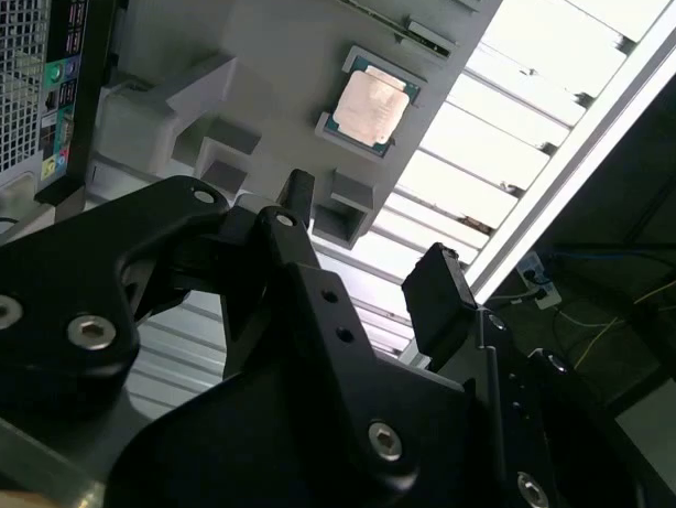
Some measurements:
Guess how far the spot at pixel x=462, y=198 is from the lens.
13.9 inches
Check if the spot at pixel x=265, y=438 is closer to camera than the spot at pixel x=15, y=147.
yes
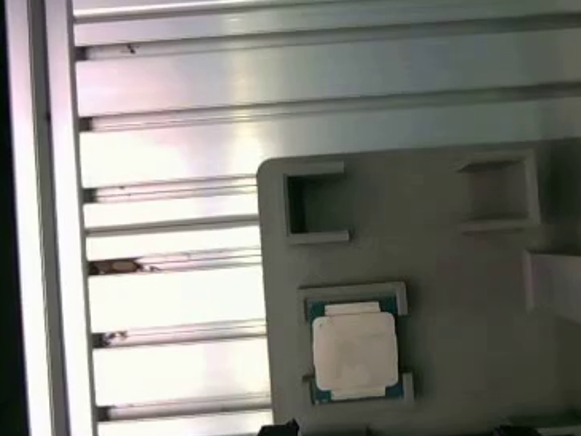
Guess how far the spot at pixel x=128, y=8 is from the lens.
14.2 inches
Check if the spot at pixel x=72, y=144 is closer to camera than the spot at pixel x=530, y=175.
no
